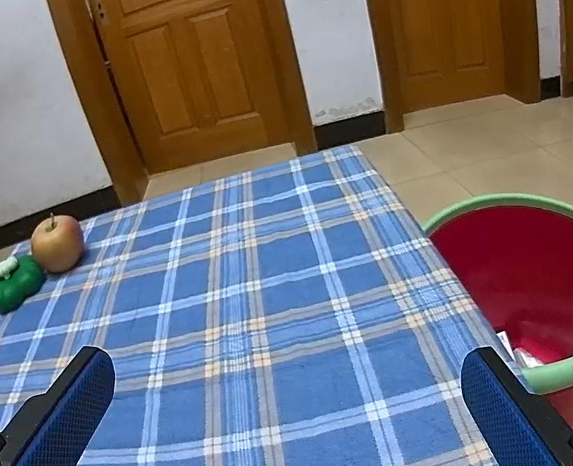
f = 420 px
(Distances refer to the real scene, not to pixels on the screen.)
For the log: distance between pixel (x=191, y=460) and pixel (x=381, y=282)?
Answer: approximately 201 millimetres
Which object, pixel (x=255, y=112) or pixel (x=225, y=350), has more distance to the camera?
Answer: pixel (x=255, y=112)
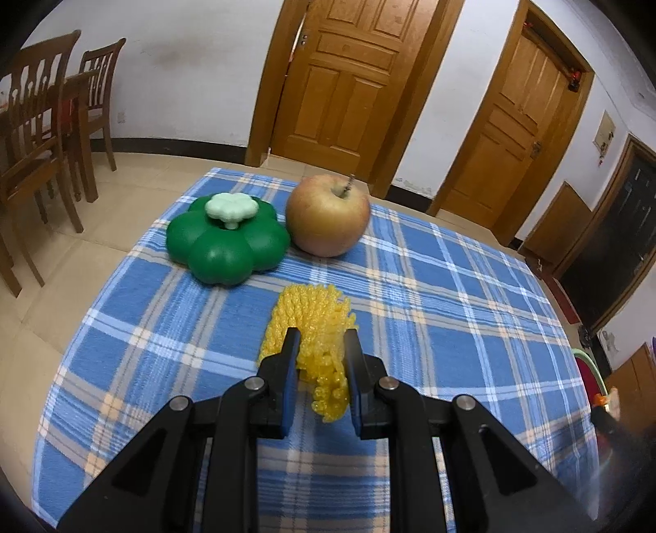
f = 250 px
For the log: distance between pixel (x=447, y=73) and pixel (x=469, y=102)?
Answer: approximately 243 millimetres
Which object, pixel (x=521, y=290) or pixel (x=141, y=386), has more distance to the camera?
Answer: pixel (x=521, y=290)
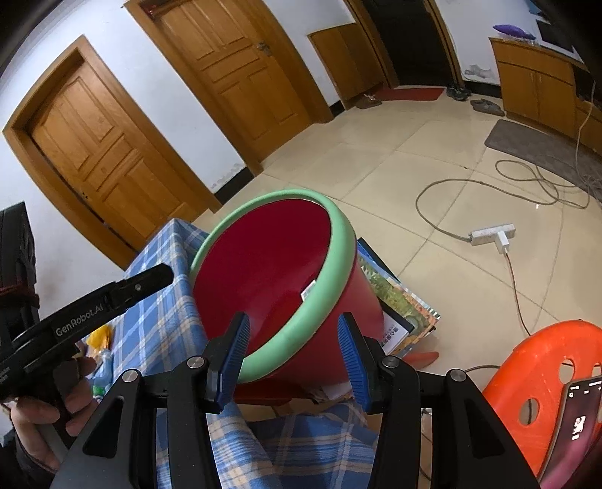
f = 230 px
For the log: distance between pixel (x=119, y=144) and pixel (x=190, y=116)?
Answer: approximately 655 millimetres
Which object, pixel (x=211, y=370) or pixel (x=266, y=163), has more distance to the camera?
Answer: pixel (x=266, y=163)
